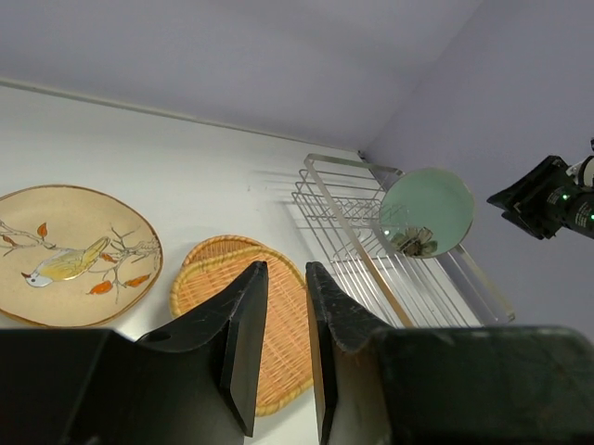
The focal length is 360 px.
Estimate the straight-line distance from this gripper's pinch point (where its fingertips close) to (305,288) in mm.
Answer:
380

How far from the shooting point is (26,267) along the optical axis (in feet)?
1.250

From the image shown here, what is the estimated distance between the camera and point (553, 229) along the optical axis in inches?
20.74

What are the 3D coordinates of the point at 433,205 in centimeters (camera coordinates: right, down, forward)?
(28.1, -4.7, 75.8)

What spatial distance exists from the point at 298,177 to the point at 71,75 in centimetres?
46.2

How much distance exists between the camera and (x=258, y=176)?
2.417 feet

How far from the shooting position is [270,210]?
0.682m

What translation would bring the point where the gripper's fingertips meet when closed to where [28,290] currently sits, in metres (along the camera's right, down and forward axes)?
(-0.272, 0.048, 0.218)

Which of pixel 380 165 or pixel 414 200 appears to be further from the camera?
pixel 380 165

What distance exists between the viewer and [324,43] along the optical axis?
0.773m

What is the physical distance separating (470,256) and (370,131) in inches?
17.83

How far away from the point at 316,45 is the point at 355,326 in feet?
2.640

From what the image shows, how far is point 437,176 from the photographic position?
75.0 cm

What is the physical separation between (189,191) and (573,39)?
0.796m

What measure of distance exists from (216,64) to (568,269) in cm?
81.5

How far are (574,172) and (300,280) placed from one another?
16.25 inches

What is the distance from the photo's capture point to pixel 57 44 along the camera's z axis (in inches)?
22.63

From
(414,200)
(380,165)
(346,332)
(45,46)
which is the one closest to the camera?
(346,332)

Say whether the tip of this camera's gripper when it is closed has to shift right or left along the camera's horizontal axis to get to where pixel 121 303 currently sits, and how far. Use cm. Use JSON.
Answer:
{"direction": "left", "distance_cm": 19.5}

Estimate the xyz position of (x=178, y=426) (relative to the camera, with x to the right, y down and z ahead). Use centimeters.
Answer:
(-1.8, 3.0, 5.4)

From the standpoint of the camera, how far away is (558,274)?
73.8cm

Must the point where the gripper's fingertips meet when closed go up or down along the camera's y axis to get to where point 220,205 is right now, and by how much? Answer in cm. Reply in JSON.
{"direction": "up", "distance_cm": 5.4}

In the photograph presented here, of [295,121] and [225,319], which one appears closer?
[225,319]

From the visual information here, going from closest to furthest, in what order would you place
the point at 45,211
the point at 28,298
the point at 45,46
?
the point at 28,298
the point at 45,211
the point at 45,46

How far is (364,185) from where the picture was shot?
957 mm

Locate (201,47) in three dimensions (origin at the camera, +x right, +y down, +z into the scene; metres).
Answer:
(-0.183, -0.337, 0.675)

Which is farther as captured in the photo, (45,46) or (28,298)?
(45,46)
